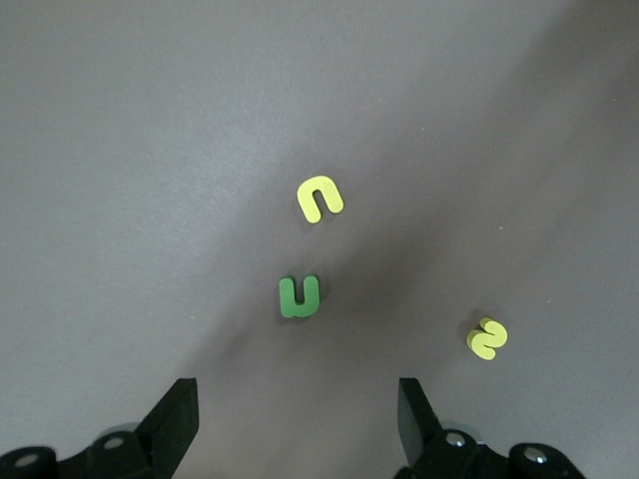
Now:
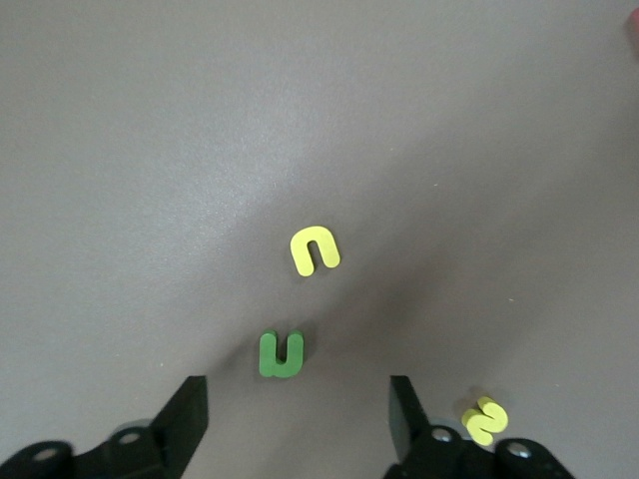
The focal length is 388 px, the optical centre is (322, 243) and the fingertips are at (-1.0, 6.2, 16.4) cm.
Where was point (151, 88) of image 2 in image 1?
[153, 63]
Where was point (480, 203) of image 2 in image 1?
[465, 142]
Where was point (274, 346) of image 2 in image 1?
[292, 289]
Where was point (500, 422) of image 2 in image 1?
[501, 338]
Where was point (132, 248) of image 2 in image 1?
[153, 215]
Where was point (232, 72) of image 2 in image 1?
[225, 41]
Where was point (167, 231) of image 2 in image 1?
[183, 195]
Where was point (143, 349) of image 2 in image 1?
[174, 306]
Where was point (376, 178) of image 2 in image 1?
[369, 127]
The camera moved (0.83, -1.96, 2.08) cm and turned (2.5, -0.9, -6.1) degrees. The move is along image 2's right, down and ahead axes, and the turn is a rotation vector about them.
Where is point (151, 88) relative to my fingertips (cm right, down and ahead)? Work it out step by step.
In image 1: (153, 63)
Lens distortion: small
With the camera's turn undone = (153, 63) rotated by (-2.5, 0.9, 6.1) degrees = (182, 68)
Shift in x = 182 − 151 = 31 px
Pixels from centre = 182 − 322 = -140 px
Depth = (focal length × move right − pixels from centre × move ahead) / shift = (388 × 0.83 − (-140) × 2.08) / 31 = (322.04 − (-291.2)) / 31 = 613.24 / 31 = 19.8 cm
Right of the camera = (x − centre x) × depth / focal length = (151 − 322) × 19.8 / 388 = -8.7 cm
Down from the camera = (y − centre y) × depth / focal length = (88 − 243) × 19.8 / 388 = -7.9 cm
Offset = (right, down, depth) − fingertips = (-8.7, -7.9, 19.8) − (-1.0, 6.2, 16.4) = (-7.7, -14.1, 3.4) cm
Would closing now pinch that exact spot? no
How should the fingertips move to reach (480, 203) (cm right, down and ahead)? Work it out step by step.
In image 1: (465, 142)
Lens distortion: small
With the camera's turn undone = (465, 142) rotated by (-2.5, 0.9, 6.1) degrees = (480, 175)
Shift in y = 175 − 203 = -28 px
Pixels from centre = 175 − 243 = -68 px
Depth = (focal length × move down − pixels from centre × move ahead) / shift = (388 × (-1.96) − (-68) × 2.08) / (-28) = (-760.48 − (-141.44)) / (-28) = -619.04 / (-28) = 22.1 cm
Right of the camera = (x − centre x) × depth / focal length = (480 − 322) × 22.1 / 388 = 9.0 cm
Down from the camera = (y − centre y) × depth / focal length = (203 − 243) × 22.1 / 388 = -2.3 cm
Offset = (right, down, depth) − fingertips = (9.0, -2.3, 22.1) − (-1.0, 6.2, 16.4) = (10.0, -8.5, 5.7) cm
Would closing now pinch that exact spot? no
